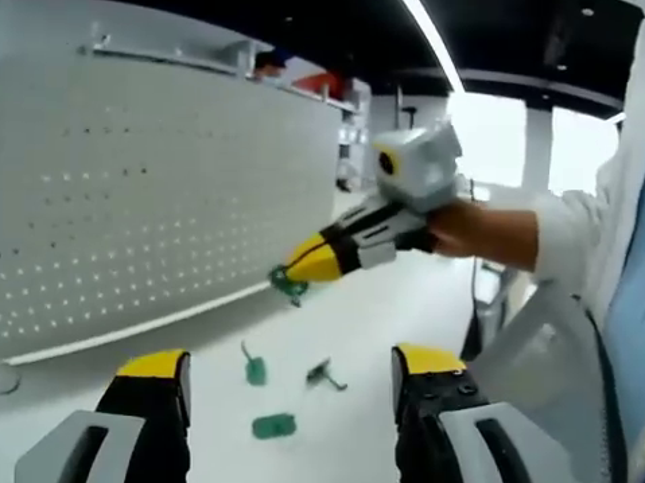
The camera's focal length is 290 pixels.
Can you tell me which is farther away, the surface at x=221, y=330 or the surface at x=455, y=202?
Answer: Probably the surface at x=221, y=330.
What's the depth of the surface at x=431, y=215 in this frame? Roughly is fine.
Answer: About 255 mm.
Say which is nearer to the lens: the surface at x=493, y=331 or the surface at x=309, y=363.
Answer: The surface at x=309, y=363 is nearer.
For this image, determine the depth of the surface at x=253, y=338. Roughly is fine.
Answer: Roughly 391 mm from the viewpoint.
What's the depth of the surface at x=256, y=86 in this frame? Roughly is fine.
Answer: Approximately 406 mm.
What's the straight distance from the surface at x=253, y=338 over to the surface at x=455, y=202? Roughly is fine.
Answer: It comes to 318 mm.
